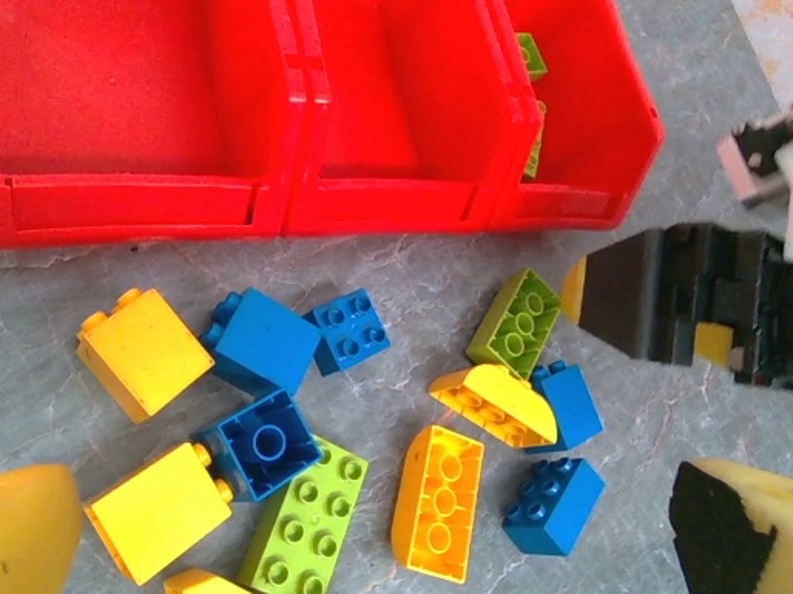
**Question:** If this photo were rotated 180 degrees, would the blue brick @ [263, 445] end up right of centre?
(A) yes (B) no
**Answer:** A

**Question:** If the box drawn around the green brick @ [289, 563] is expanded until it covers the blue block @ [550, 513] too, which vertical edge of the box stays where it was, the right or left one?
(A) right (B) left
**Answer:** B

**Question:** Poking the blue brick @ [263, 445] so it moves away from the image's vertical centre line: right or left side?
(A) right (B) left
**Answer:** A

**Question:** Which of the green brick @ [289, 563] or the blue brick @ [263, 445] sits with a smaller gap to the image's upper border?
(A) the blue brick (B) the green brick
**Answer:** A

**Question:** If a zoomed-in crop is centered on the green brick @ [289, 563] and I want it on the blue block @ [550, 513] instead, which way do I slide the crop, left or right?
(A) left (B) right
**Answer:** B

